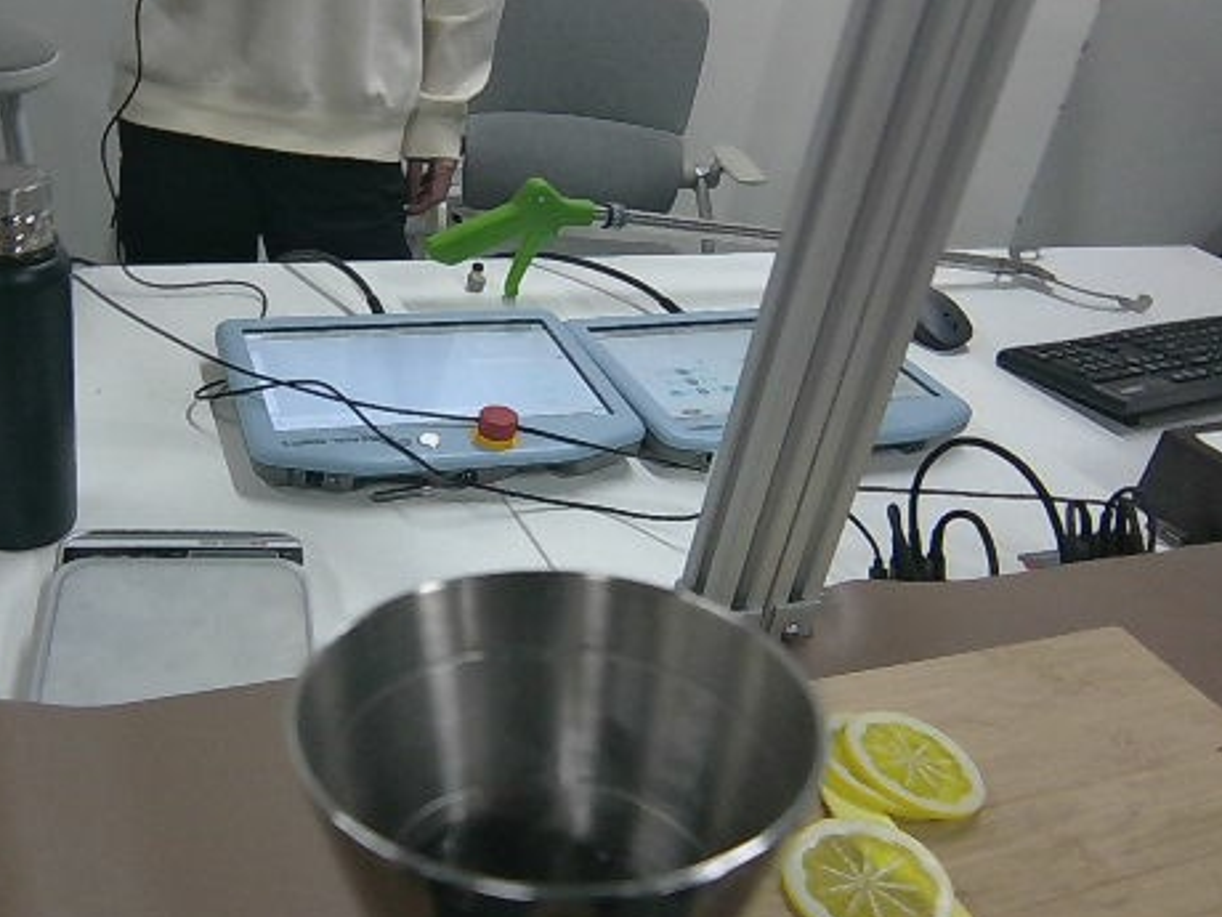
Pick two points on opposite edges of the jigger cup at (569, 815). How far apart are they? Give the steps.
Real size ≈ 7.2 cm
Opposite edges: (322, 815), (806, 815)
Size in pixels = 806 - 322 = 484 px
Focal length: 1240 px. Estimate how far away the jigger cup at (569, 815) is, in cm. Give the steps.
Depth = focal length * real size / size in pixels = 1240 * 7.2 / 484 = 18.4 cm
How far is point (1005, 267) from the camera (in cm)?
143.0
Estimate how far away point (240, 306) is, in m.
1.103
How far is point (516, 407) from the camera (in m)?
0.941
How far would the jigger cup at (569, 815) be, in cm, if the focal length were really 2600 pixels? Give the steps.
Depth = focal length * real size / size in pixels = 2600 * 7.2 / 484 = 38.7 cm
